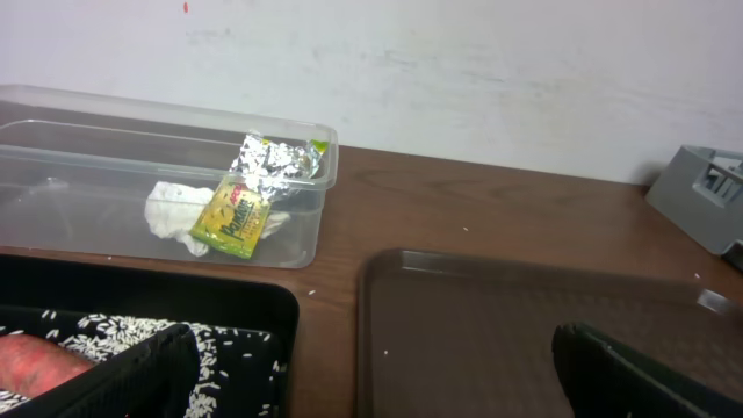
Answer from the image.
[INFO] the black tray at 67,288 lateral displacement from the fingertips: left 22 centimeters
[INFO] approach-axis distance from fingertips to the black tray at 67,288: 14 centimeters
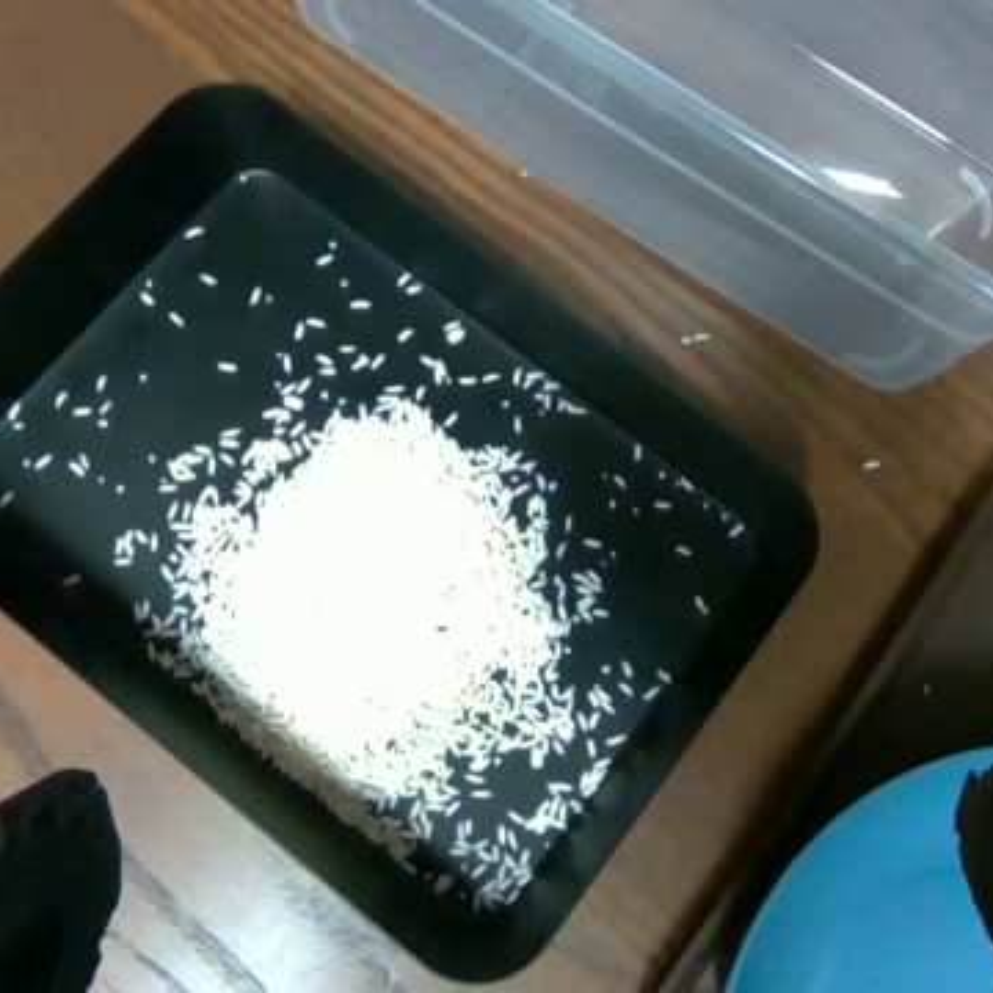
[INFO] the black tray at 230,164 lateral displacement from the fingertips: left 12 centimeters
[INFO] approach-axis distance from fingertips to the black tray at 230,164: 29 centimeters
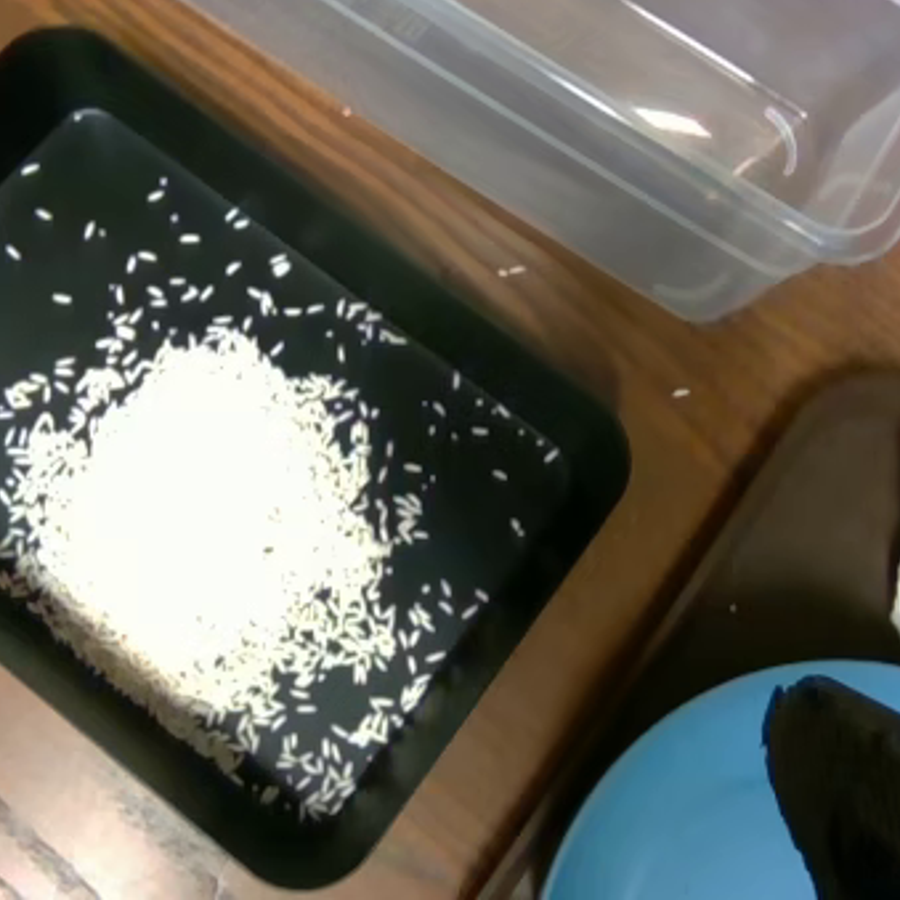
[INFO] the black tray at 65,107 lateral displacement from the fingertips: left 12 centimeters
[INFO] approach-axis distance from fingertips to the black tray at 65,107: 29 centimeters
